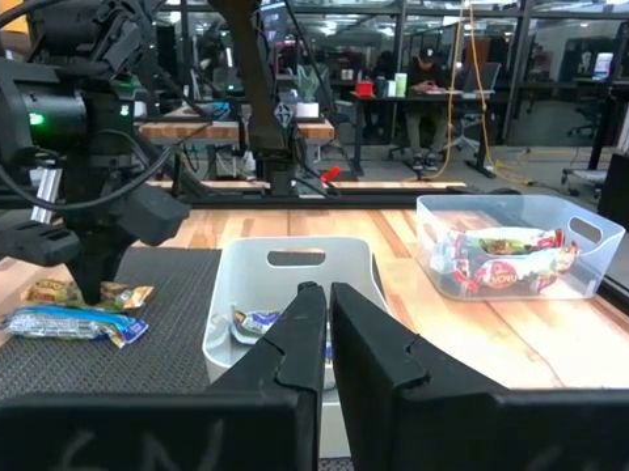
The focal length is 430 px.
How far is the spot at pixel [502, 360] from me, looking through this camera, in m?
About 0.381 m.
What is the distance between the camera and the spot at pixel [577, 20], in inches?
About 142.7 in.
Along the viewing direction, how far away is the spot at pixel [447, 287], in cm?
About 48.1 cm.
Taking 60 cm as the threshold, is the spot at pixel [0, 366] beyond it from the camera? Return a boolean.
False
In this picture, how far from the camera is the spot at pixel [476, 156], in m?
About 4.030 m.
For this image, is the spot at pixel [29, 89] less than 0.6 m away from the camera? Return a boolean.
True
